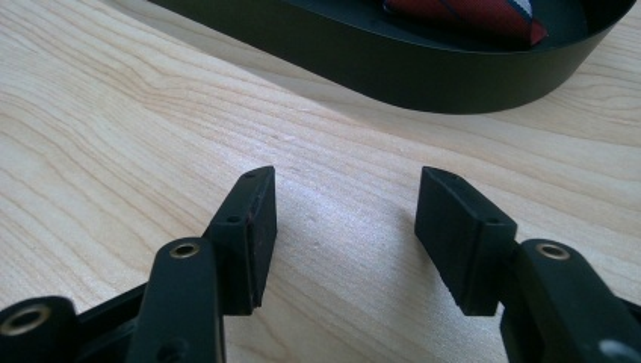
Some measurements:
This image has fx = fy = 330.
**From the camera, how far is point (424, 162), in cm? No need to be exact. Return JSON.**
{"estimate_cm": 12}

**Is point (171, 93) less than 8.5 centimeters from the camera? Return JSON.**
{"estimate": false}

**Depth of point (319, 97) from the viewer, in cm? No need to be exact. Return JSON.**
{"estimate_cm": 14}

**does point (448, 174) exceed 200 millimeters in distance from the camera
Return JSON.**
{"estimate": false}

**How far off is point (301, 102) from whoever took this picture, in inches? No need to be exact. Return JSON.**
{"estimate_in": 5}

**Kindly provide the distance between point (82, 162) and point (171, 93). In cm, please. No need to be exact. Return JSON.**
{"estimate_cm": 4}

